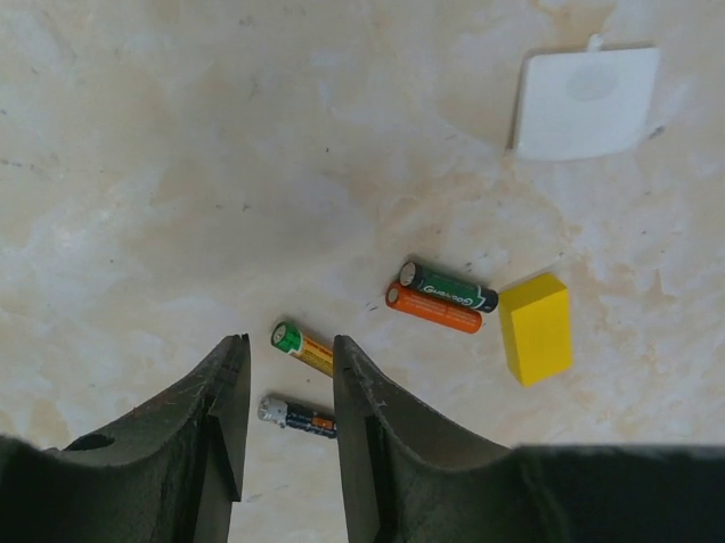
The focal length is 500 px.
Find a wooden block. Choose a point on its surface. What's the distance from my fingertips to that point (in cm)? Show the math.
Where the fingertips would meet: pixel (287, 344), depth ≈ 14.9 cm
Wooden block: pixel (534, 304), depth ≈ 19.9 cm
Ahead = object depth - fingertip depth = 19.9 - 14.9 = 5.0 cm
Right of the fingertips ≈ 9.8 cm
Down from the fingertips ≈ -0.9 cm
Distance = √(ahead² + right² + down²) = √(5.0² + 9.8² + (-0.9)²) = 11.0 cm
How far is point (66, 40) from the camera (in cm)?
12.8
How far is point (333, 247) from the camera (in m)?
0.178
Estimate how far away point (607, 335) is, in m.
0.236
